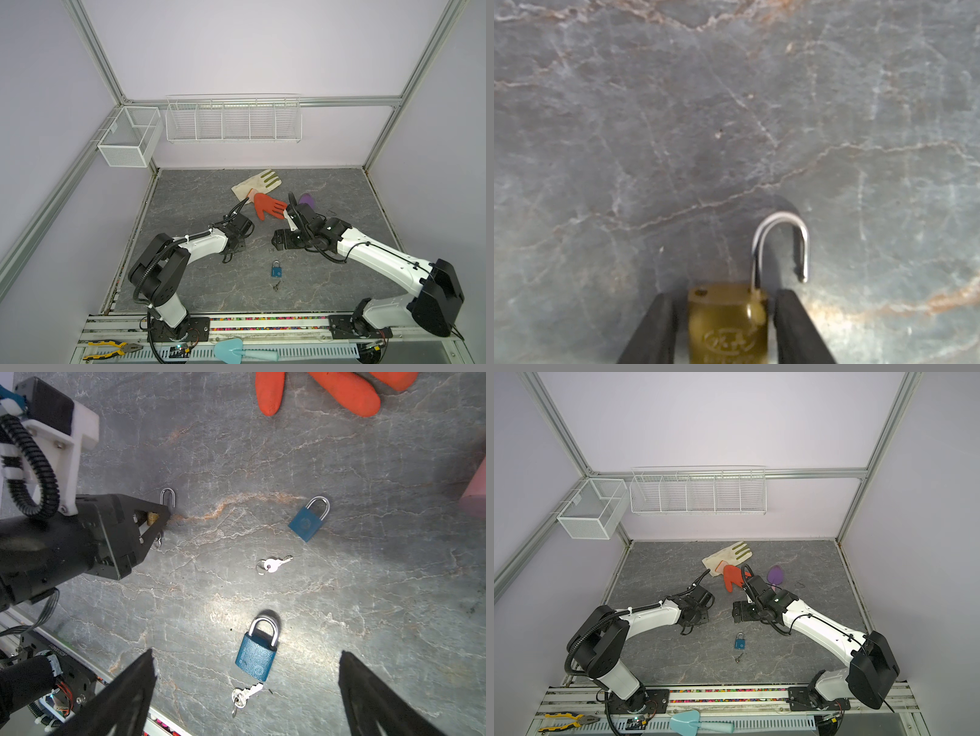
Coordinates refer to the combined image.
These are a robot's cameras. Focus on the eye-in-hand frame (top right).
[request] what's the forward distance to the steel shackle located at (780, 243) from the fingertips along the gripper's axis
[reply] 13 mm
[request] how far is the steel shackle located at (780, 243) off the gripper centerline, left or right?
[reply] 21 mm right
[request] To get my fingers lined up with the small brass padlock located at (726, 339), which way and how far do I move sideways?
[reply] 3 mm right
